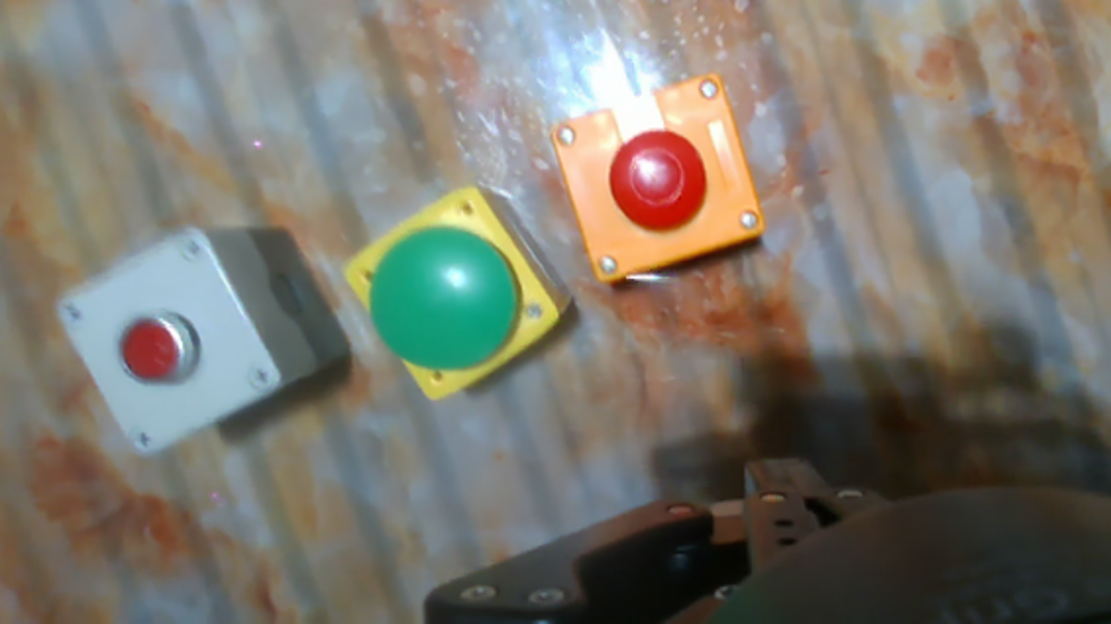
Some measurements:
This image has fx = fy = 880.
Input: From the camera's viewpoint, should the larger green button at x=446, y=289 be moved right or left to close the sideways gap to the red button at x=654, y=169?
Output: right
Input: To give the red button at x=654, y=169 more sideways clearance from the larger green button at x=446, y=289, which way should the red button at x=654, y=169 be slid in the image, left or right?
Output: right
